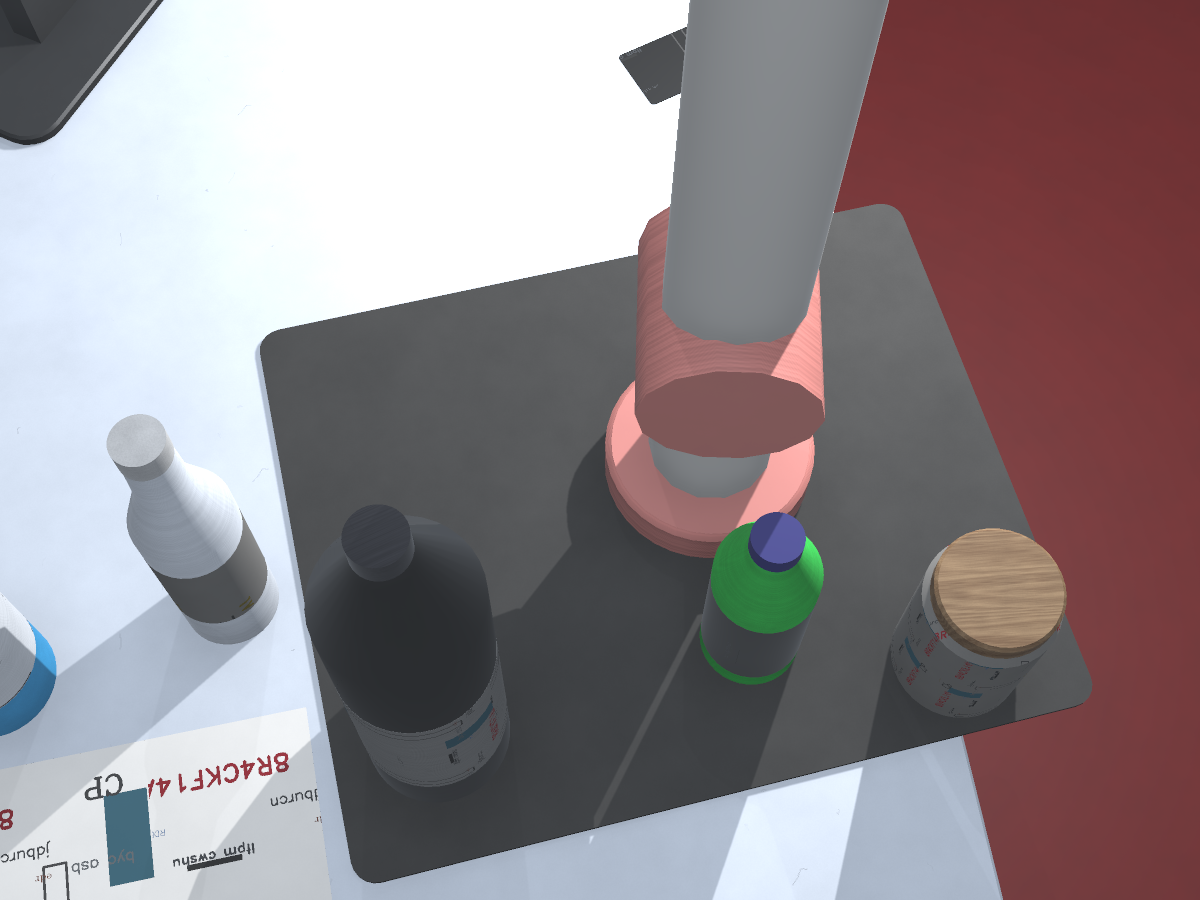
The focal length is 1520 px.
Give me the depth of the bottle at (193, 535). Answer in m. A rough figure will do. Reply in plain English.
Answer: About 0.83 metres from the camera.
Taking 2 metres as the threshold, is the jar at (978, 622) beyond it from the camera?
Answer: no
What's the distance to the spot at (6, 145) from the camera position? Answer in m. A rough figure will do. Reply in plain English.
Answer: 1.13 metres from the camera.
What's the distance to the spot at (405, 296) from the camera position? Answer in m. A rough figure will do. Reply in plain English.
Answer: It's roughly 1.08 metres from the lens.
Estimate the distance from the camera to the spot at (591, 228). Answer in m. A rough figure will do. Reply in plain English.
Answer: 1.10 metres from the camera.
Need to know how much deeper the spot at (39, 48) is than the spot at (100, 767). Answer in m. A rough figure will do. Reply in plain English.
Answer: 0.23 metres behind.
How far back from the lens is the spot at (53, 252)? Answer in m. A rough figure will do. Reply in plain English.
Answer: It's about 1.09 metres away.
